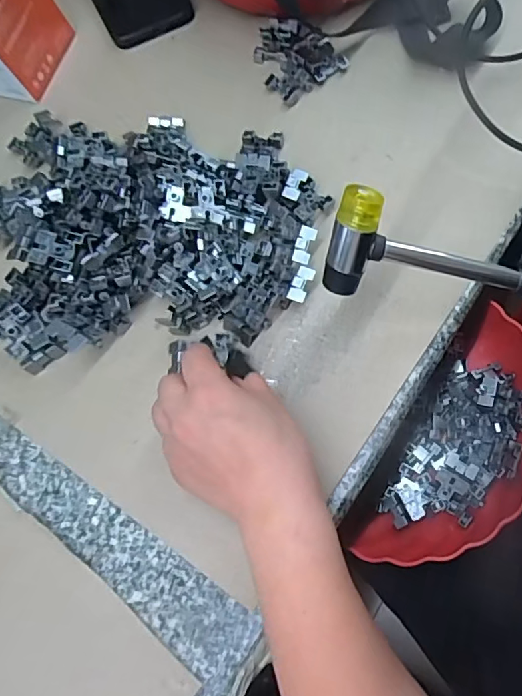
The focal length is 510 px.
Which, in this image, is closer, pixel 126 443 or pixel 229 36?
pixel 126 443

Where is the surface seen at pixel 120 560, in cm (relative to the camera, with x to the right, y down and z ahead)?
(-8.2, 14.0, 34.9)

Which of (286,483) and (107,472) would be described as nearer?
(286,483)

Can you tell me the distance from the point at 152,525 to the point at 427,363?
21.3 centimetres

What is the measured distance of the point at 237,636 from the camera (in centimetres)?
31.2

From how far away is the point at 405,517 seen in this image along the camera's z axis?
0.41 meters

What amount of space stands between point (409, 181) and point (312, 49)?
0.15 m

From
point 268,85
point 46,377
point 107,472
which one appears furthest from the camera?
point 268,85

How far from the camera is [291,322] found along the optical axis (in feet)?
1.23

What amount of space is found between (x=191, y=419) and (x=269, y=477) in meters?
0.05

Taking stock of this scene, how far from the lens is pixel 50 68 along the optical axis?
0.52 meters

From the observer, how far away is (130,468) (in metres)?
0.37

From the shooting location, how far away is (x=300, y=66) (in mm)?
447

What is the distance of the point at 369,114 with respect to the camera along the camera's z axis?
1.403 feet

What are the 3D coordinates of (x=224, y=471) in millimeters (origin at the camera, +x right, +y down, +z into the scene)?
(-15, 71, 289)

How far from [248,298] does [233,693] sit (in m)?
0.25

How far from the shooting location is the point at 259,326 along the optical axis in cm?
37.3

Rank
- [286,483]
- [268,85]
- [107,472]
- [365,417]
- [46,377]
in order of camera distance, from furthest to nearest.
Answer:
[268,85] > [46,377] > [107,472] > [365,417] > [286,483]

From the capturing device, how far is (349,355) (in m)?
0.36

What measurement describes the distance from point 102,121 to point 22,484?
0.31m

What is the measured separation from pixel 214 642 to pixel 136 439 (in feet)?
0.46

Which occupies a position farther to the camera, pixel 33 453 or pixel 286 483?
pixel 33 453

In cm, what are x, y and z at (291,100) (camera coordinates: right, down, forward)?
(3.6, -20.8, 44.8)
